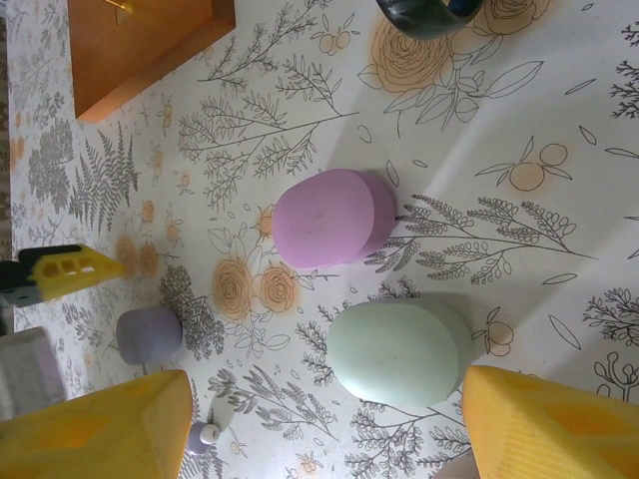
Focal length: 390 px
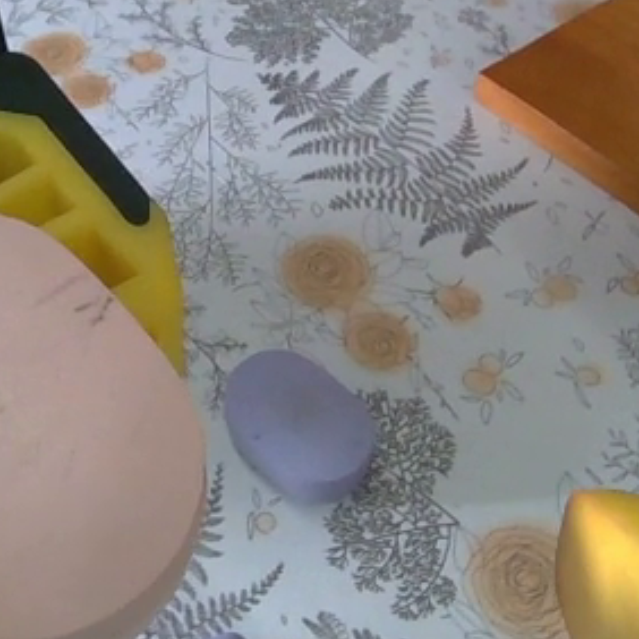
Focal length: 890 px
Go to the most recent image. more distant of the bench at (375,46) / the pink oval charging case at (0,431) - The bench
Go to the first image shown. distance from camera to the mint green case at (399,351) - 15.0cm
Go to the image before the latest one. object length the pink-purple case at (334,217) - 6.0cm
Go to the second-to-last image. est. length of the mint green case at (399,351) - 6.1cm
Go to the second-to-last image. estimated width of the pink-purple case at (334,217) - 4.0cm
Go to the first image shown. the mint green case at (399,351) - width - 4.3cm
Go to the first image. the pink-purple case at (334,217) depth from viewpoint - 16.5cm
